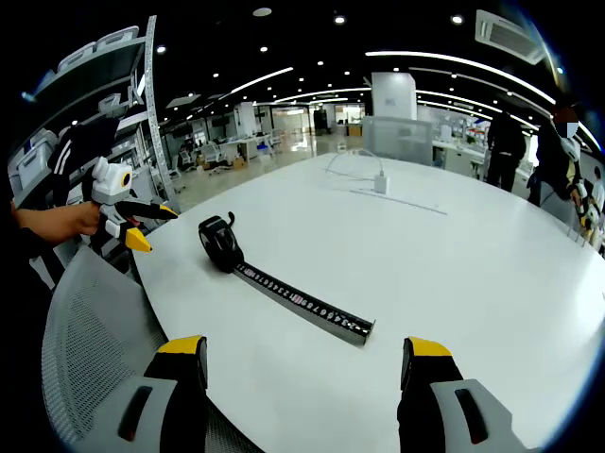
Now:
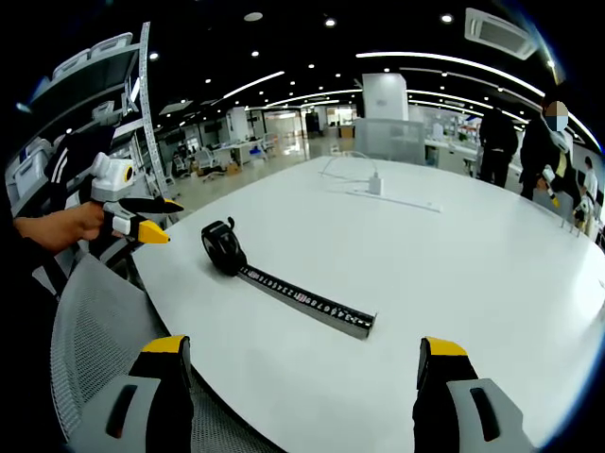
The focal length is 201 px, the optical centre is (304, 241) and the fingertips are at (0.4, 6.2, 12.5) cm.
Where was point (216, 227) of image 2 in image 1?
[213, 223]
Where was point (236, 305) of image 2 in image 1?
[232, 303]
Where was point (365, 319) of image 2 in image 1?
[362, 325]
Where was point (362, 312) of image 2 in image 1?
[360, 318]
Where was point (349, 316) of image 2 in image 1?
[346, 321]
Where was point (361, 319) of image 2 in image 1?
[359, 325]
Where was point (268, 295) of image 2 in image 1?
[264, 295]
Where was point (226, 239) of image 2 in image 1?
[222, 235]
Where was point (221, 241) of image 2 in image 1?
[217, 236]
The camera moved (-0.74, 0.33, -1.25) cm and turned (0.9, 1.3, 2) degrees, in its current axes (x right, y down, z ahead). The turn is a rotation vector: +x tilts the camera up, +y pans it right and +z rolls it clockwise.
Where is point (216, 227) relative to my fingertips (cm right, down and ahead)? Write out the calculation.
Same point in image 1: (213, 223)
Lens distortion: small
Without the rotation = (213, 223) rotated by (-0.9, -1.3, -2) degrees = (207, 229)
Shift in x = 207 - 216 = -9 px, too small to triangulate
Estimated depth ≈ 31.3 cm
Right of the camera ≈ -14.7 cm
Down from the camera ≈ -2.2 cm
From the fingertips = (right, down, depth) - fingertips = (-14.7, -2.2, 31.3) - (0.4, 6.2, 12.5) = (-15.1, -8.4, 18.8) cm
Between the fingers? no
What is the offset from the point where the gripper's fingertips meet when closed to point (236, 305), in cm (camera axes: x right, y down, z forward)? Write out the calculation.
Same point in image 1: (232, 303)
Lens distortion: small
Without the rotation = (232, 303) rotated by (-0.9, -1.3, -2) degrees = (229, 310)
Shift in x = 229 - 236 = -7 px, too small to triangulate
Estimated depth ≈ 27.2 cm
Right of the camera ≈ -10.0 cm
Down from the camera ≈ 9.4 cm
From the fingertips = (right, down, depth) - fingertips = (-10.0, 9.4, 27.2) - (0.4, 6.2, 12.5) = (-10.4, 3.2, 14.7) cm
Between the fingers? no
